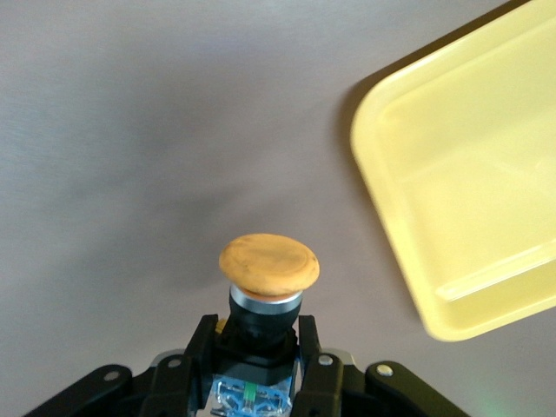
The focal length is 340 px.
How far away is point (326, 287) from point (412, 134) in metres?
0.15

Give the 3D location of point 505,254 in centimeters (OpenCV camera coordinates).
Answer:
(20.9, 4.2, 30.9)

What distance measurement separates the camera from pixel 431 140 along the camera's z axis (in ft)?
0.81

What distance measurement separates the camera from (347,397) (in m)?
0.10

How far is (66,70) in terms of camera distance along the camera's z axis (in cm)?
20.0

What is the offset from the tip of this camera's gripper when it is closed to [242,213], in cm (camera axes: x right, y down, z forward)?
(-1.8, -5.7, 9.7)

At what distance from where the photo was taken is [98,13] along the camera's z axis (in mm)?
188

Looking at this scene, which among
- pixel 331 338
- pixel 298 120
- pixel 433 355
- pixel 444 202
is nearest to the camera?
pixel 298 120

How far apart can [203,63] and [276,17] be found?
0.05 metres

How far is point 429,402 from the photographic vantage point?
9.2 centimetres

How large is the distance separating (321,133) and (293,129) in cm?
2.1

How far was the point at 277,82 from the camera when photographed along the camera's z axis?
21.5cm

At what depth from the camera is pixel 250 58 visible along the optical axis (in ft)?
0.68

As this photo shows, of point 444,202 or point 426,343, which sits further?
point 426,343

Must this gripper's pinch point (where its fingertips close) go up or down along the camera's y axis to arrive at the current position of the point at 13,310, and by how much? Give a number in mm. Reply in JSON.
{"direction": "down", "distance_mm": 27}

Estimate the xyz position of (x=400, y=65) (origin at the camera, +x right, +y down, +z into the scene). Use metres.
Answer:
(0.078, -0.094, 0.216)

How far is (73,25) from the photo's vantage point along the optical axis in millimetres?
190

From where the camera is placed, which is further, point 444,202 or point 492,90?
point 444,202

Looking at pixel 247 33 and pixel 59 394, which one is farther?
pixel 247 33

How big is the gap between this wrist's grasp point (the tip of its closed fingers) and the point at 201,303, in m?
0.15

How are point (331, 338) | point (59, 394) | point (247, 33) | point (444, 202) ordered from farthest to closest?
point (331, 338), point (444, 202), point (247, 33), point (59, 394)

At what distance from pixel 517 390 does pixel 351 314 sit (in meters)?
0.28

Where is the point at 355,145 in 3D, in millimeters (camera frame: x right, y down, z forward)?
(48, -41, 214)

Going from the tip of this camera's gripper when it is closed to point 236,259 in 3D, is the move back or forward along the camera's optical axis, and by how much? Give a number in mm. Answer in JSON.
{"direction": "back", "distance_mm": 37}

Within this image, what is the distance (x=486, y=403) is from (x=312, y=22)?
49.9cm

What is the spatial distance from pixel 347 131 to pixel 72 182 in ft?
0.65

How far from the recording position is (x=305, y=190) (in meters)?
0.26
